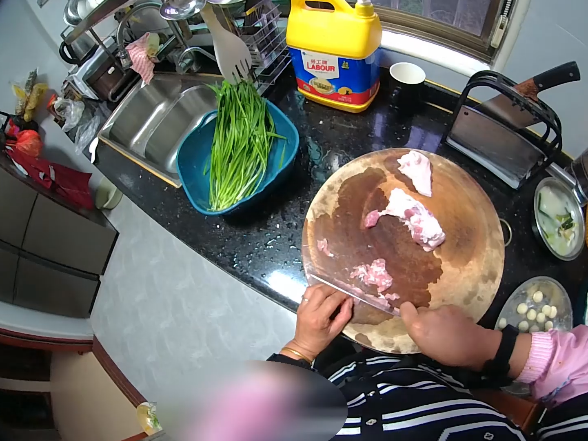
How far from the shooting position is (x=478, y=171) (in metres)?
0.45

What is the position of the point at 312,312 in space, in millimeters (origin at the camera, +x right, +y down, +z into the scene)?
(24, 135, 353)

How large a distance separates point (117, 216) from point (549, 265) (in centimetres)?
241.6

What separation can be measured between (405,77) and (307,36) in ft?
0.72

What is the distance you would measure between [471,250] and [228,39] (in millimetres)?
643

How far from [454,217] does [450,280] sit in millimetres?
118

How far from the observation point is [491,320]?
338 millimetres

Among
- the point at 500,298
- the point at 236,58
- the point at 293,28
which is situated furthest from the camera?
the point at 236,58

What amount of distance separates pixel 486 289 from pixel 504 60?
0.47 m

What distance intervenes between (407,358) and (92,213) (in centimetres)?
259.4

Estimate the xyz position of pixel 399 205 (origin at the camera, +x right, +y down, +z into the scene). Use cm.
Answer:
(18.1, -2.6, 40.6)

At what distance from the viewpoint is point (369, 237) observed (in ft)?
1.39

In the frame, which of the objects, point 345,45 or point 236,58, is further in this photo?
point 236,58

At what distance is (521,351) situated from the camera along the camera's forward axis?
16.4cm

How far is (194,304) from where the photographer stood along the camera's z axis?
1342mm

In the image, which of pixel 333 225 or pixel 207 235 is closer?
pixel 333 225

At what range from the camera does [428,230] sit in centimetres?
35.4

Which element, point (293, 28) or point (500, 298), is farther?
point (293, 28)

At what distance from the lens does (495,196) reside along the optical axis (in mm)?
415

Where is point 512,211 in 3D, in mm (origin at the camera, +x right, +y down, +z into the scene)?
(469, -16, 394)

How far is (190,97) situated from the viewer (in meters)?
0.80

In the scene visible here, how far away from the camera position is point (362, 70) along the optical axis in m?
0.42

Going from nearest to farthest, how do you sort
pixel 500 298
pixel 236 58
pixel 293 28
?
pixel 500 298, pixel 293 28, pixel 236 58
